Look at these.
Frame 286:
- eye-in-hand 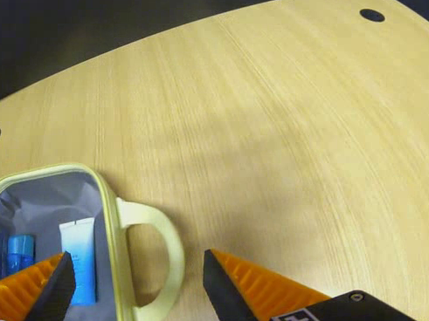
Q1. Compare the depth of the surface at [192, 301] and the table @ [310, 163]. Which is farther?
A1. table @ [310, 163]

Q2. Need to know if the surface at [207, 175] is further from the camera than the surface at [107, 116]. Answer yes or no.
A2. No.

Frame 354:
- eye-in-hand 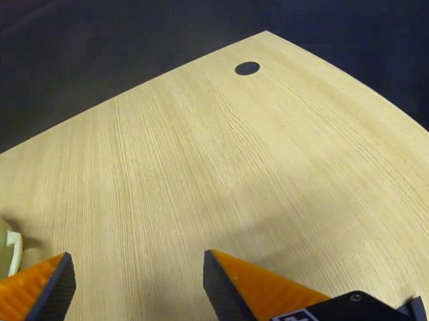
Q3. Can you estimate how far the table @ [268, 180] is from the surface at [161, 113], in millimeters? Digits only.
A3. 259

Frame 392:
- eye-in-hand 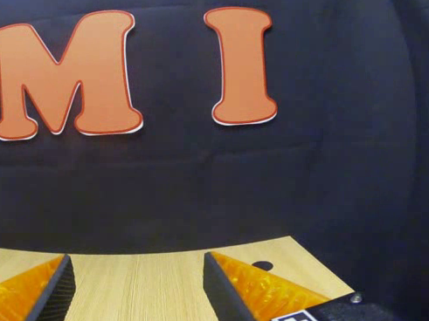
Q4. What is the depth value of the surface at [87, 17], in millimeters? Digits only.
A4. 478

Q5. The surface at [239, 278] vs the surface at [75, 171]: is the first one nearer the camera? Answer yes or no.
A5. Yes.

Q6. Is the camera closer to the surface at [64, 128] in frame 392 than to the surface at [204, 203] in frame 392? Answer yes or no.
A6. Yes.

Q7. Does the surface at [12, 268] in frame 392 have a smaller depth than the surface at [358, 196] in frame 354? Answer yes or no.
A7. No.

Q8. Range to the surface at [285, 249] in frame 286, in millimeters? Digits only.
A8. 262

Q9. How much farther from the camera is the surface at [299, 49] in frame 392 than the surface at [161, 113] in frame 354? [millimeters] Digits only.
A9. 110

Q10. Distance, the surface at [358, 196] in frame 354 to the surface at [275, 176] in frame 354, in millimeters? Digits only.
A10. 112

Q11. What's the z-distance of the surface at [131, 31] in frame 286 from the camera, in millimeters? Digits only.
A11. 425

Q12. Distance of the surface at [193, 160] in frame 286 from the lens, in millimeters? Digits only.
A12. 334

